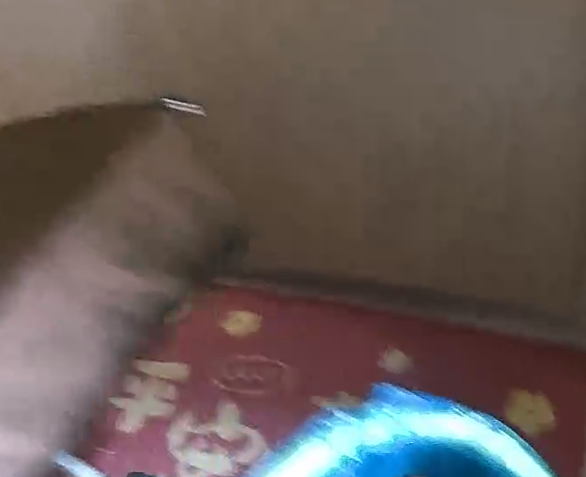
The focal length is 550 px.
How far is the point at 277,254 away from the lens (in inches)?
32.56

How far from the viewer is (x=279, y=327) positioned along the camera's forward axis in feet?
2.864

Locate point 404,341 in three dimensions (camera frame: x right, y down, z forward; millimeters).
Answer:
(167, 151, 798)

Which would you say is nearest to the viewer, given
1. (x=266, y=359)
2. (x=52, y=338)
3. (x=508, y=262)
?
(x=52, y=338)

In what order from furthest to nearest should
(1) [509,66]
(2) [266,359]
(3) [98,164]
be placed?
(2) [266,359], (1) [509,66], (3) [98,164]

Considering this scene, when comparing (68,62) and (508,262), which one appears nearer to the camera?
(508,262)

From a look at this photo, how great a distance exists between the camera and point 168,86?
68.7 centimetres

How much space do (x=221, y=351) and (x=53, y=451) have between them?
2.135ft

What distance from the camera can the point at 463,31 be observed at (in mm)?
487

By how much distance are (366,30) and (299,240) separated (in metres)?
0.343

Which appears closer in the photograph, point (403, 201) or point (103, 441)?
point (403, 201)

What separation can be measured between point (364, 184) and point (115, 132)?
0.391m

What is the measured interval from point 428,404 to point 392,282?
1.283ft

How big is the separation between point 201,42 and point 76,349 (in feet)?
1.570

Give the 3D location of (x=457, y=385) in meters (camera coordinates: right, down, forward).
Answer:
(0.231, 0.198, 0.717)

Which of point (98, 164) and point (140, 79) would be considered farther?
point (140, 79)

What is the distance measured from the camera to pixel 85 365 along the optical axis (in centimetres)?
23.9

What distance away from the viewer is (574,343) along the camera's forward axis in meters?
0.727

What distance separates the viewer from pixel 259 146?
2.288 feet

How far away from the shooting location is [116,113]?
1.159 feet

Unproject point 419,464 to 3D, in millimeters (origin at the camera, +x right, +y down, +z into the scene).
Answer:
(96, 166, 376)

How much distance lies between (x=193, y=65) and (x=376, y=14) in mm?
244

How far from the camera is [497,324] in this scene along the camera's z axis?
0.776 meters
